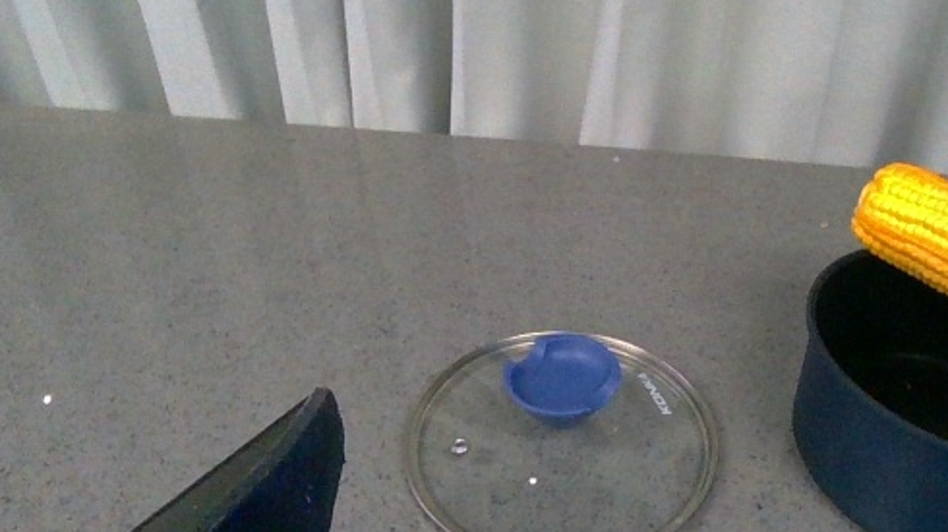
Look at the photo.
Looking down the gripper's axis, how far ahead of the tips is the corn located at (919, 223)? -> 10.2 inches.
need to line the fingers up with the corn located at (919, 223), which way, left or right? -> Right.
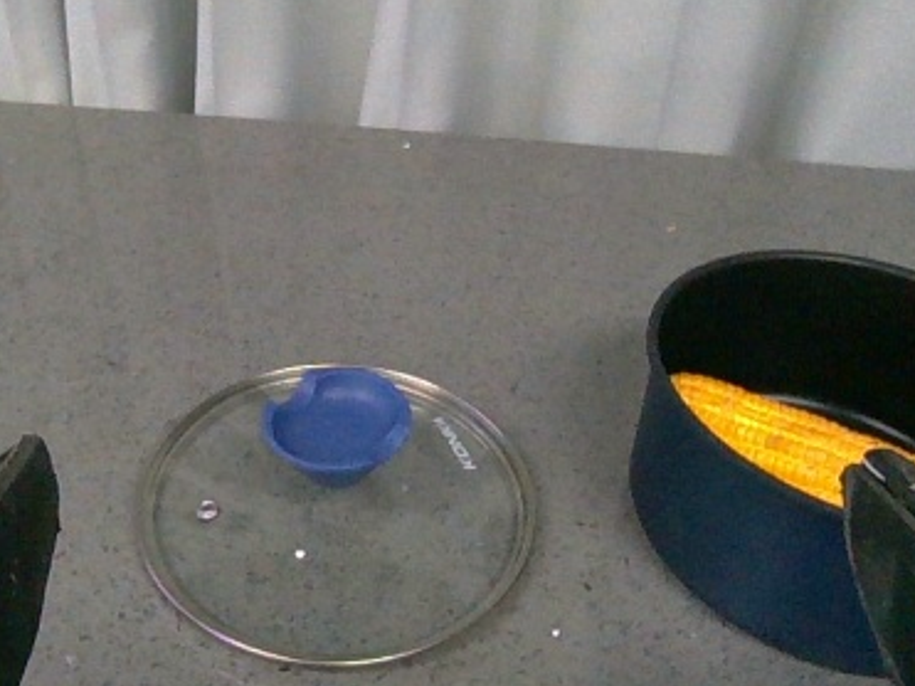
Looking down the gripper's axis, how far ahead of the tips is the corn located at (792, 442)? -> 9.8 inches.
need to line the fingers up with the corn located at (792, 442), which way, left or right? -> Right.
